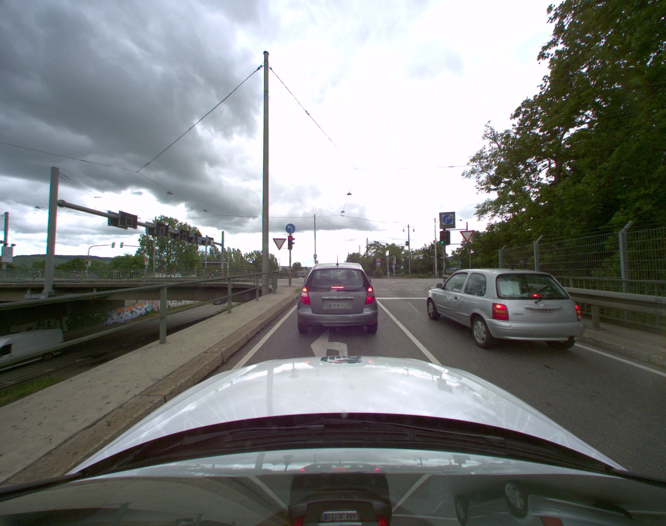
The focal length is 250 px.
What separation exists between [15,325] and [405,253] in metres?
58.5

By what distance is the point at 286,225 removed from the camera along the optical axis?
15.5 metres

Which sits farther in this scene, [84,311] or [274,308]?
[84,311]

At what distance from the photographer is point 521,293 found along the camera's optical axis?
4243mm

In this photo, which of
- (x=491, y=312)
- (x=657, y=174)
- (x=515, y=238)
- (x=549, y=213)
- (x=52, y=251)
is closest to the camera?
(x=491, y=312)

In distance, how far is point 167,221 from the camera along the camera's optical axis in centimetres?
7638

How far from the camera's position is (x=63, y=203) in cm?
1729

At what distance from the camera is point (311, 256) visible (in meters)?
43.4

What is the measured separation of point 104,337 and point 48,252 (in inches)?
731

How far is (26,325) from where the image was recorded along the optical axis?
88.4 feet

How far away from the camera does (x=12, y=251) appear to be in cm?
3927

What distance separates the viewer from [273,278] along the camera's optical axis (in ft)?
47.4

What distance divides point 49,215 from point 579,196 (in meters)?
29.3

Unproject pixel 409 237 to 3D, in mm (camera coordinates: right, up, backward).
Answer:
(8491, 2797, -29390)

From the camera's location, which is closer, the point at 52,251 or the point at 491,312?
the point at 491,312

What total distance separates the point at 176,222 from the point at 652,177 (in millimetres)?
94218

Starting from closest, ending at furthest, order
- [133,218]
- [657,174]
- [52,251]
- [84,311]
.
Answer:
[657,174] < [52,251] < [133,218] < [84,311]

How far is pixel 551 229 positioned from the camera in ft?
35.4

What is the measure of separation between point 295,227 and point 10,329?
3365cm

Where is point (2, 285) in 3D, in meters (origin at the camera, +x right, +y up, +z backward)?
(-22.67, -1.61, -16.86)

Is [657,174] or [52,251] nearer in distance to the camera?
[657,174]

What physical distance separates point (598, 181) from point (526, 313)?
8317 mm

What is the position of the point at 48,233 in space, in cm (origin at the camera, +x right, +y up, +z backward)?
(-1919, 183, -1655)
